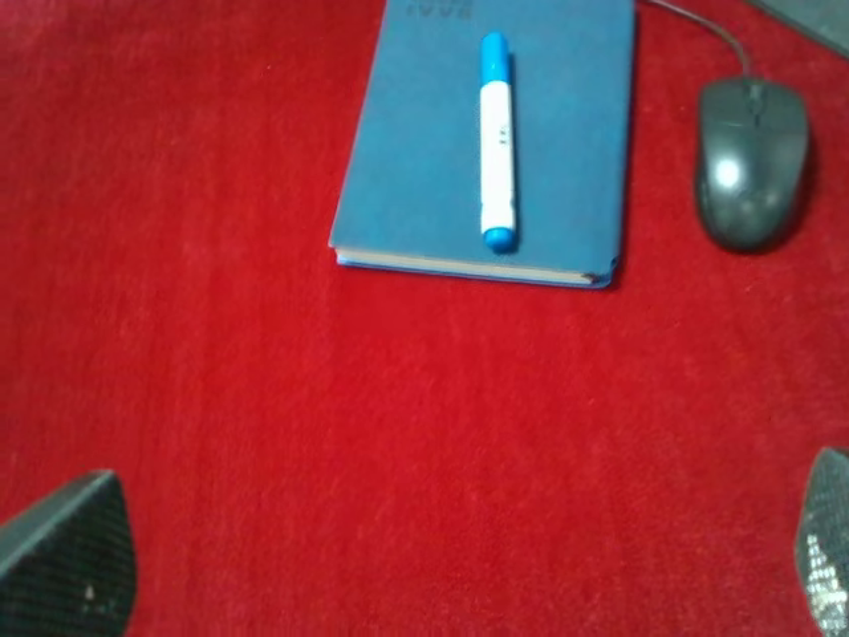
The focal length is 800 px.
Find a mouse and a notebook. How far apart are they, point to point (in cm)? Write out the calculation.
Mouse: at (752, 159), depth ≈ 42.2 cm
Notebook: at (410, 159), depth ≈ 46.2 cm
Offset across the image ≈ 17.8 cm
Depth offset = 46.2 - 42.2 = 4.0 cm
Distance = sqrt(offset across the image^2 + depth offset^2) = sqrt(17.8^2 + 4.0^2) = 18.2 cm
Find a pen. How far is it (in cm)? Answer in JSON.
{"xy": [494, 140], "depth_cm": 44.6}
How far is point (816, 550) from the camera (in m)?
0.111
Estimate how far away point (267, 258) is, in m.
0.463
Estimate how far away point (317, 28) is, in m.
0.542
